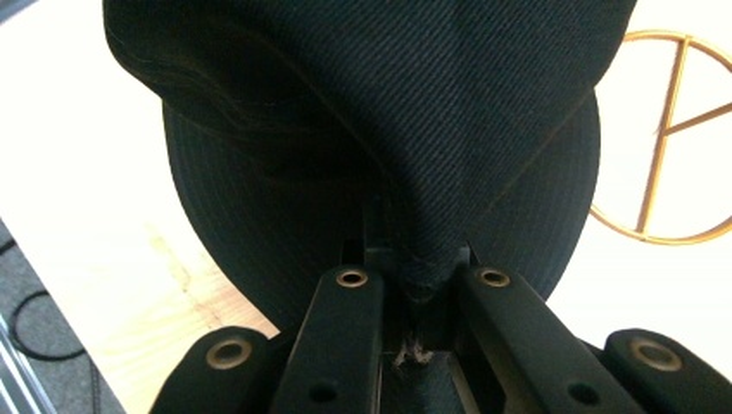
**Question:** From where this photo was taken, how far away is pixel (318, 392)?
**Answer:** 5.0 centimetres from the camera.

**Question:** How distant is pixel (318, 392) from pixel (368, 314)?
**Answer:** Best guess: 1.8 centimetres.

**Question:** Of the two, pixel (423, 332) and pixel (672, 257), which is closest to the camera?
**Answer:** Pixel (423, 332) is closest.

**Question:** Estimate the camera's range to pixel (427, 119).
**Answer:** It's about 6.5 centimetres away.

**Question:** Could you estimate how far pixel (23, 109) is from the camera?
**Answer:** 28.0 centimetres from the camera.

**Question:** Depth to pixel (368, 314), please.
**Answer:** Approximately 6.6 centimetres.

**Question:** Please report the distance between the lens and pixel (636, 64).
**Answer:** Around 27.6 centimetres.

**Question:** how far pixel (636, 64) from pixel (427, 119)
**Answer:** Best guess: 29.8 centimetres.

